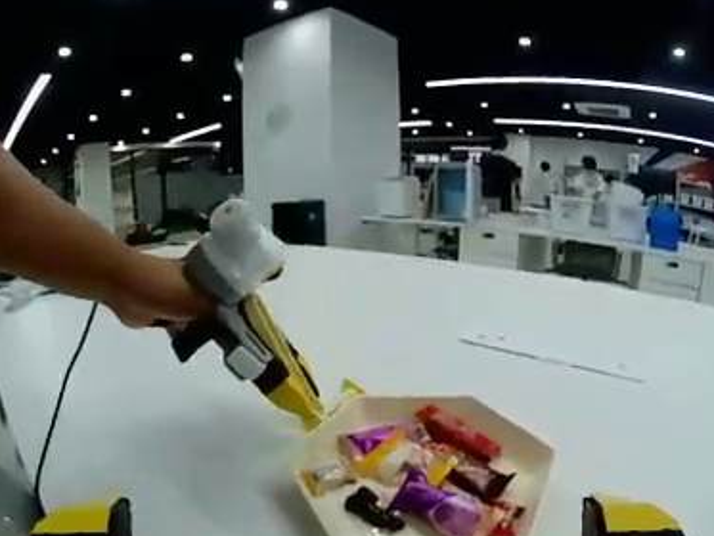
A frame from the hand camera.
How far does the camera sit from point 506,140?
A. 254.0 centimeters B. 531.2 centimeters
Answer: B. 531.2 centimeters
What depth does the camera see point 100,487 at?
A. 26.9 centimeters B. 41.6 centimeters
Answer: A. 26.9 centimeters
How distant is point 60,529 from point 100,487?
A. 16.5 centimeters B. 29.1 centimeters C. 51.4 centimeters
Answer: B. 29.1 centimeters
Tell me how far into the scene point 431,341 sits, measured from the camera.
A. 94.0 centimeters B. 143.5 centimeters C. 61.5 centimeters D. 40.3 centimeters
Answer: C. 61.5 centimeters
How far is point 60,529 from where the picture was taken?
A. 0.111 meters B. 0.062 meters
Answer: B. 0.062 meters
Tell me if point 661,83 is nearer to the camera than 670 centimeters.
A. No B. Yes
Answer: B. Yes
